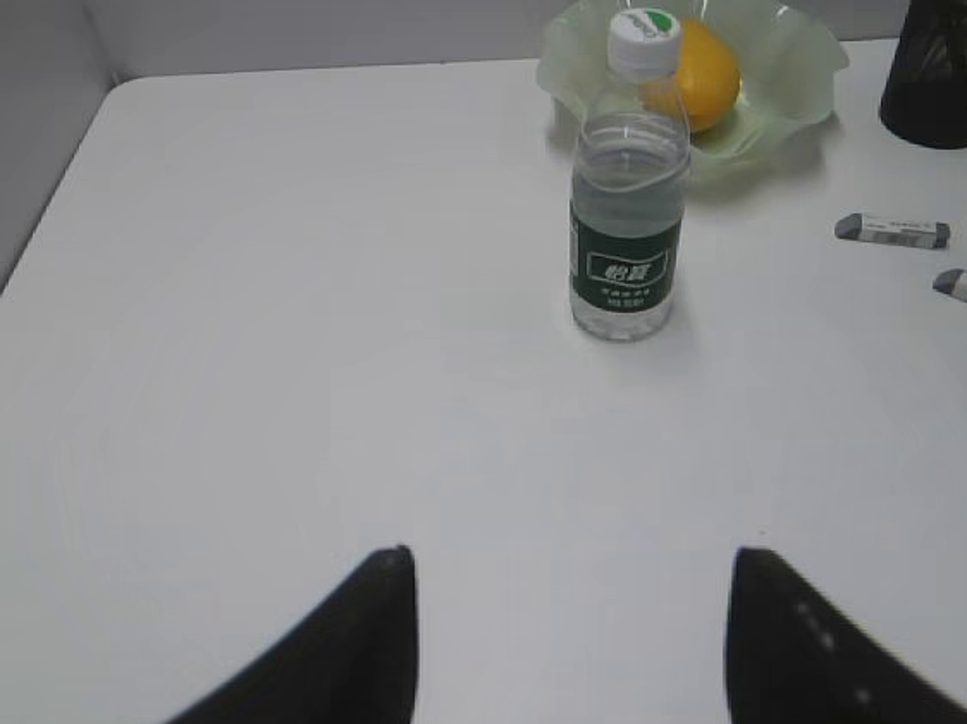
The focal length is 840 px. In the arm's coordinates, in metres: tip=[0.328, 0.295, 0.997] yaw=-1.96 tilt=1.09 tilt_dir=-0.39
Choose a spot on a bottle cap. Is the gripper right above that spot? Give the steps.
Bottle cap: at (644, 35)
Going straight down, the gripper lands: below the picture
Offset right in the picture ≈ 0.036 m
Offset up in the picture ≈ 0.298 m
Picture right, in the arm's axes = (cos(yaw), sin(yaw)) = (cos(-1.96), sin(-1.96)) = (-0.379, -0.925)
Picture up, in the arm's axes = (-sin(yaw), cos(yaw)) = (0.925, -0.379)
Move = offset right * picture right + offset up * picture up = 0.036 * (-0.379, -0.925) + 0.298 * (0.925, -0.379) = (0.262, -0.146) m
New position = tip + move = (0.328, 0.295) + (0.262, -0.146) = (0.590, 0.149) m
Length of the move = sqrt(0.262^2 + (-0.146)^2) = 0.300 m
Lined up (within 0.02 m)? 0.300 >= 0.02, so no
